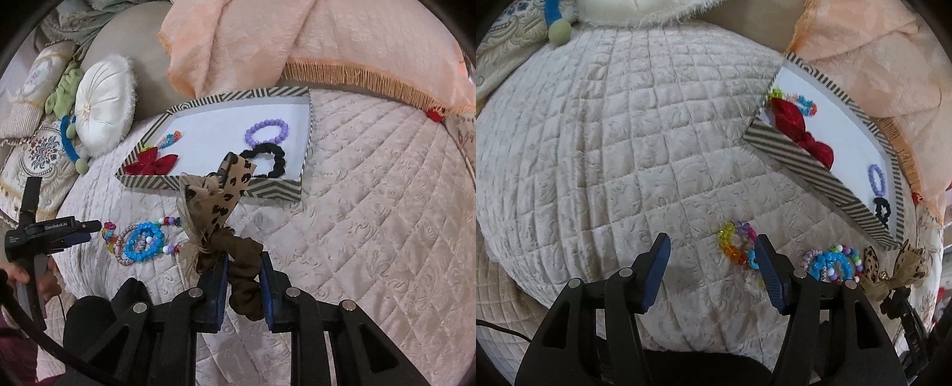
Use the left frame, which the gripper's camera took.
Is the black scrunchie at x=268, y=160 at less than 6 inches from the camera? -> No.
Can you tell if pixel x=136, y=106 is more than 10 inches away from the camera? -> Yes.
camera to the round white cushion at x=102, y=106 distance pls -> 15.1 inches.
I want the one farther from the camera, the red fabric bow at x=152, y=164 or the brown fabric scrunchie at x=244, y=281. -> The red fabric bow.
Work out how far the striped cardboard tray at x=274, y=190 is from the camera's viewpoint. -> 7.2 inches.
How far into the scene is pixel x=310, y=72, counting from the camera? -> 10.8 inches.
